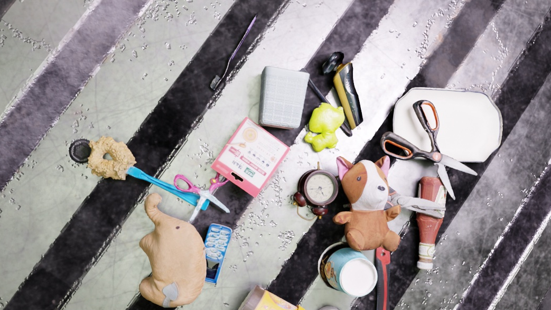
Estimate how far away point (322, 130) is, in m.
1.01
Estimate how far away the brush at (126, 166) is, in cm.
96.3
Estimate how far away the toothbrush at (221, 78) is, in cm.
99.9
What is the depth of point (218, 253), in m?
0.98
